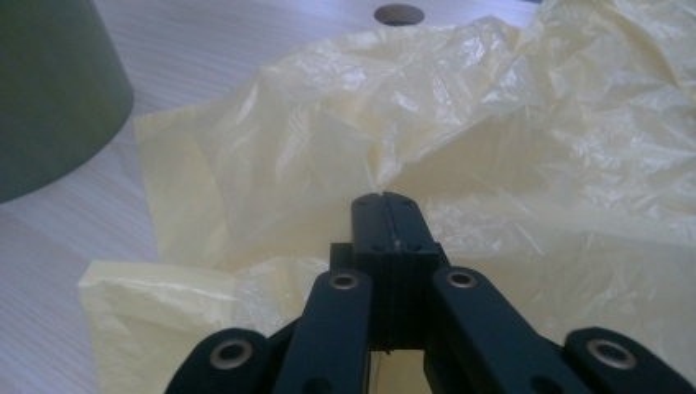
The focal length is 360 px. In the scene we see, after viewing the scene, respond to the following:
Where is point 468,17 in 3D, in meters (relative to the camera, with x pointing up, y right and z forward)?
(0.178, 0.120, 0.348)

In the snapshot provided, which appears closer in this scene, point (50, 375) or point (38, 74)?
point (50, 375)

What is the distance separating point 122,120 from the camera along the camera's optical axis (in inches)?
10.06

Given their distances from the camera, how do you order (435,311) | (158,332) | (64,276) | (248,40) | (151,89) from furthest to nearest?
(248,40) → (151,89) → (64,276) → (158,332) → (435,311)

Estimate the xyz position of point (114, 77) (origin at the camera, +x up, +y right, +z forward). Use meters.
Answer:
(0.084, -0.162, 0.246)

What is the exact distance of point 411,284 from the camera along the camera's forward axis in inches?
3.26

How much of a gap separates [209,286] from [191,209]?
0.071 metres

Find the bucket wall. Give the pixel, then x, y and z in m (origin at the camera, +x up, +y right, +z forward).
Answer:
(51,84), at (0.065, -0.168, 0.201)

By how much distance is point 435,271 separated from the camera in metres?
0.078

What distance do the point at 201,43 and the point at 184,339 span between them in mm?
280

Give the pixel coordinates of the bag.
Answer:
(494, 123)

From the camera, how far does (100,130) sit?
23.8 cm

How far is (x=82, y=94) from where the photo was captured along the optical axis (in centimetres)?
22.1

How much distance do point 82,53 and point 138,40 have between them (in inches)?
5.39

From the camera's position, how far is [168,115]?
0.859 ft

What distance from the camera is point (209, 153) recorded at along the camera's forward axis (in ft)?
0.752

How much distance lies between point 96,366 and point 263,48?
0.881ft

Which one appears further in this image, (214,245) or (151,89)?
(151,89)

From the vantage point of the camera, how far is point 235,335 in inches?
2.43
